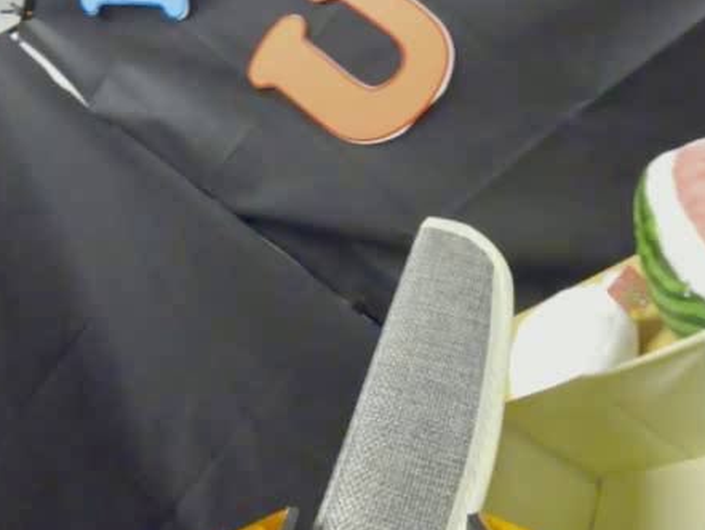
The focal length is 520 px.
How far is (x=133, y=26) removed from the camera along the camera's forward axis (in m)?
0.871

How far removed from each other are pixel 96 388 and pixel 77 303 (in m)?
0.187

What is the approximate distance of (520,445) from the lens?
35.1 cm

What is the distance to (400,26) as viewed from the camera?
0.666 metres

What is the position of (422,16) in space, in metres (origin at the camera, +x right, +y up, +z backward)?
(0.089, 0.400, -0.641)

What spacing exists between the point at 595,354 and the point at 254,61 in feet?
2.430

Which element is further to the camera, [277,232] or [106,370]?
[277,232]

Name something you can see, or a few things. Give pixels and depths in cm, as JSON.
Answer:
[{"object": "storage box", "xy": [696, 473], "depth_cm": 29.9}]

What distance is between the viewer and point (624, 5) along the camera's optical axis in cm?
50.0

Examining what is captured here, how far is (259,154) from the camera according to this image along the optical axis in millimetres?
928

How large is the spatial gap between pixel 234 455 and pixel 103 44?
3.324 ft

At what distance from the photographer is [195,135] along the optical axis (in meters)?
0.952

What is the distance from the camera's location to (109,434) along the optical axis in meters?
0.838

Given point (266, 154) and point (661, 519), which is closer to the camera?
point (661, 519)

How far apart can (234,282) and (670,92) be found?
2.713 feet

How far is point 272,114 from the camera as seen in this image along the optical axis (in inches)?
34.05

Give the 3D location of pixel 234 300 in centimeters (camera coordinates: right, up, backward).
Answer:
(-22.7, -7.5, -96.9)

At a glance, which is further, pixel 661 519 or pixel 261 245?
pixel 261 245
